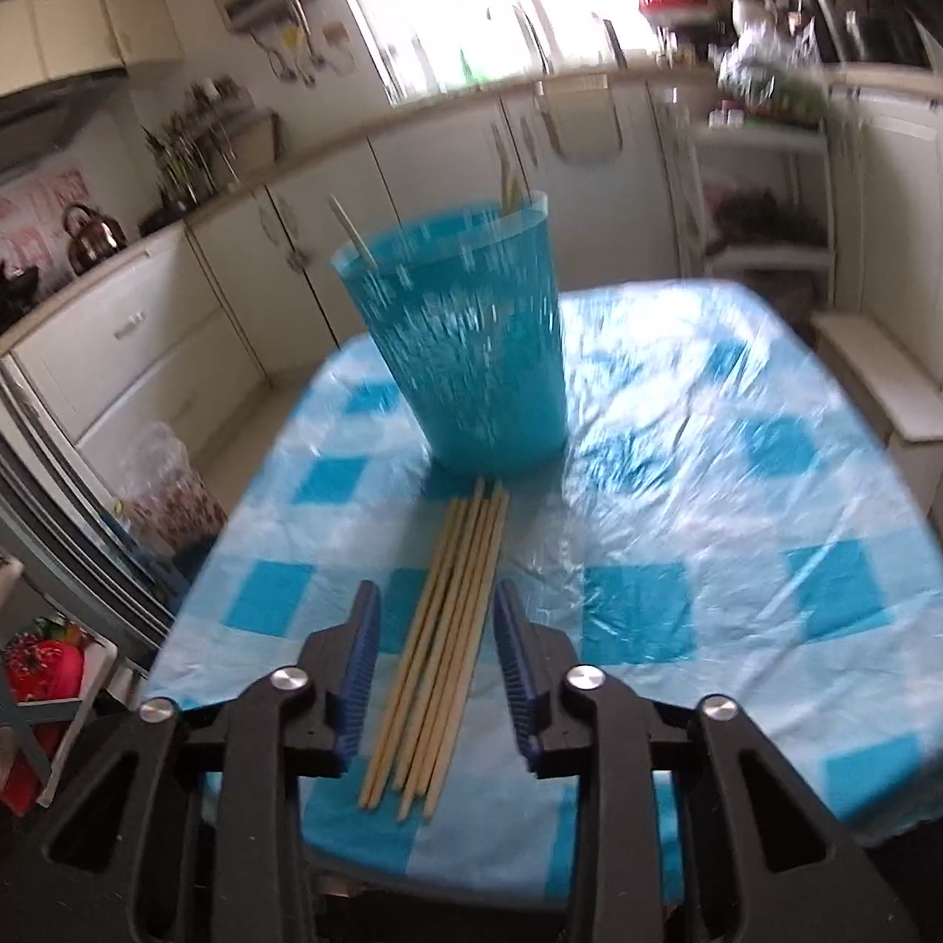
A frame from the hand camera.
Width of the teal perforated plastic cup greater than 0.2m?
No

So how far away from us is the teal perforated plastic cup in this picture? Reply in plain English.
The teal perforated plastic cup sits about 0.201m away.

